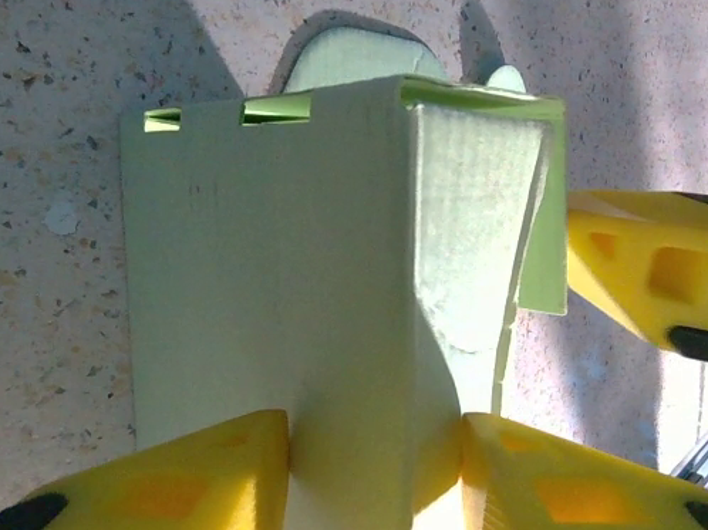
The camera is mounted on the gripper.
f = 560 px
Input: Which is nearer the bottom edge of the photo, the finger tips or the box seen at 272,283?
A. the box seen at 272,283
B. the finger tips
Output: B
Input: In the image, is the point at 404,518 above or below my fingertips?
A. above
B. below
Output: B
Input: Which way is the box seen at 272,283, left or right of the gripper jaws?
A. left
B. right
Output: A
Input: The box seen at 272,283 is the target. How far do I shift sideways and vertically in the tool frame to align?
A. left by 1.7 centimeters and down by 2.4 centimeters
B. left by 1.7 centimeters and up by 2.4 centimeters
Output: B
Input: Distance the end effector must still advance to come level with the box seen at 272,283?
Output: 1.1 centimeters.
